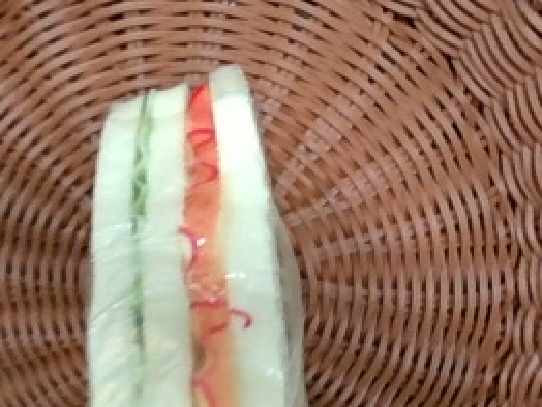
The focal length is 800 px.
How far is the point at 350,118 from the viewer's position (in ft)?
0.888

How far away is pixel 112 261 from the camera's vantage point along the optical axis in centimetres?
20.2

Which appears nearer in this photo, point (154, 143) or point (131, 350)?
point (131, 350)

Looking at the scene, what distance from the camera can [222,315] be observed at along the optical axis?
19.2 cm

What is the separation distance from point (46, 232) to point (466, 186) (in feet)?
0.476

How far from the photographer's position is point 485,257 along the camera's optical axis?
27.4 centimetres

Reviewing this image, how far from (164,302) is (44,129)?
111 mm

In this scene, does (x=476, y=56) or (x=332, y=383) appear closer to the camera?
(x=476, y=56)

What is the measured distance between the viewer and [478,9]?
244 millimetres

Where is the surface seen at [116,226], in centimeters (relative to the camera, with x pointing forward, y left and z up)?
(20.7, 4.0, -0.6)

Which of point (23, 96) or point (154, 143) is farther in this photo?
point (23, 96)

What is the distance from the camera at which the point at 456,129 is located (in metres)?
0.271

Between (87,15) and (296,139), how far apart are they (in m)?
0.080

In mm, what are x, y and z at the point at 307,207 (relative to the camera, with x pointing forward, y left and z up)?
(274, -12, -2)

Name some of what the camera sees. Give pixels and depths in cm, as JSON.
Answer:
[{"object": "round wicker basket", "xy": [493, 168], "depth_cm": 27.3}, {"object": "sandwich", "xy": [195, 362], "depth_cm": 18.5}]

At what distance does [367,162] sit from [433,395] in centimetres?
8.5

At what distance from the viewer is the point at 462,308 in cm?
27.4

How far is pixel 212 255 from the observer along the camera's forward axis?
199mm
